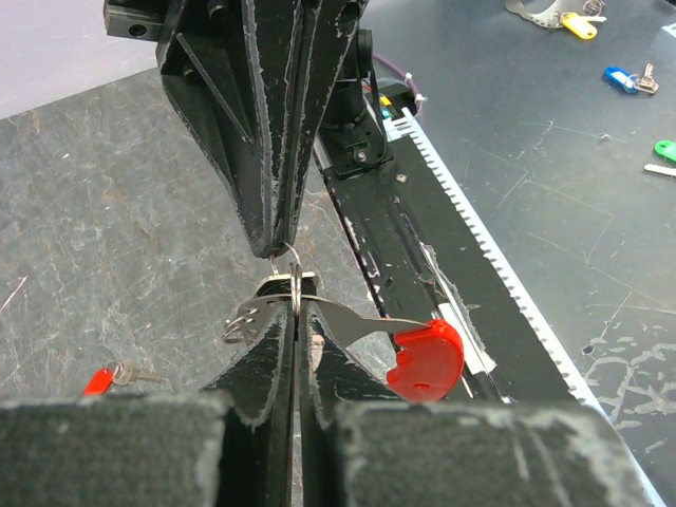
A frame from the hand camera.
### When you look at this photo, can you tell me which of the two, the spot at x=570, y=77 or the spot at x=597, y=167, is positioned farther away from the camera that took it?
the spot at x=570, y=77

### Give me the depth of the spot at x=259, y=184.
5.8 inches

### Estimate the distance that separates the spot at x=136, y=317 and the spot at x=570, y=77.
22.7 inches

